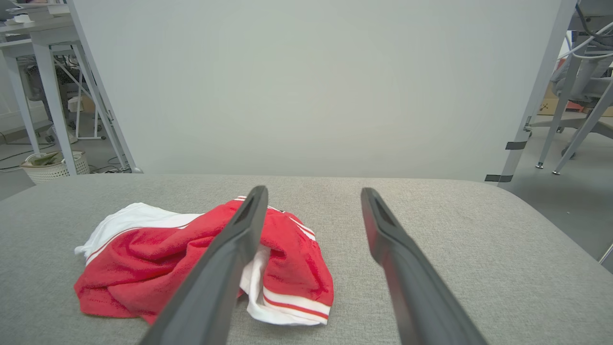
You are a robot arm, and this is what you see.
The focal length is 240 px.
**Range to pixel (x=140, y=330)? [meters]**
Approx. 0.213m

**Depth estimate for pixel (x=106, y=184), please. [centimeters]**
Approx. 48.4cm

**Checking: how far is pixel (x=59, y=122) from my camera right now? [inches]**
Approx. 39.5in

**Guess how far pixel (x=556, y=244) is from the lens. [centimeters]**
Approx. 30.3cm

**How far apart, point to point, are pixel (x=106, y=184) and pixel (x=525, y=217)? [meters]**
Approx. 0.778m

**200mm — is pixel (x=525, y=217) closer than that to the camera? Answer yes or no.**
No

